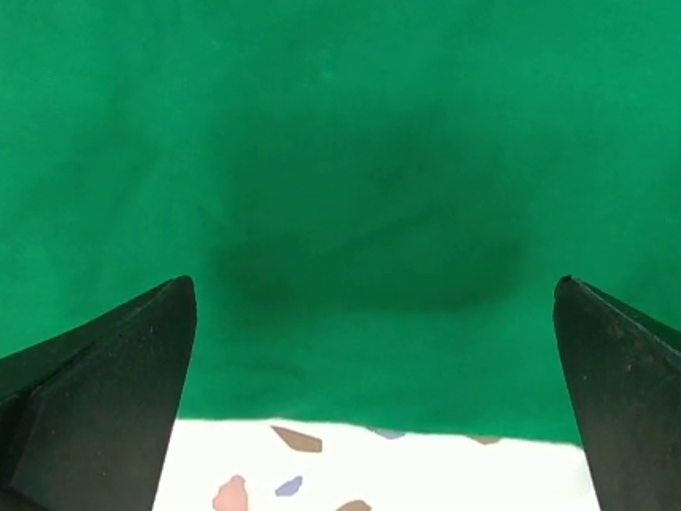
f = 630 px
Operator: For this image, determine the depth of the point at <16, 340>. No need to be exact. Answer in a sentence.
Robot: From the lens, the point at <16, 340> is about 170 mm away.
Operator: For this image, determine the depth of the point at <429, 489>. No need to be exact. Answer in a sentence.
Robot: From the lens, the point at <429, 489> is about 207 mm away.
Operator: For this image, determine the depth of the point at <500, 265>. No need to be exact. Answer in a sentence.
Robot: From the lens, the point at <500, 265> is about 167 mm away.
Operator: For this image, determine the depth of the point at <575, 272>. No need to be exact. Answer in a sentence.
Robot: From the lens, the point at <575, 272> is about 169 mm away.
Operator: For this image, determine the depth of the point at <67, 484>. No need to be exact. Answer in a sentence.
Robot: From the lens, the point at <67, 484> is about 93 mm away.
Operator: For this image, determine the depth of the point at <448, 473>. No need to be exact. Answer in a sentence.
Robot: From the lens, the point at <448, 473> is about 204 mm away.
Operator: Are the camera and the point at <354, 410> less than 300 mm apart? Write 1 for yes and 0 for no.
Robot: 1
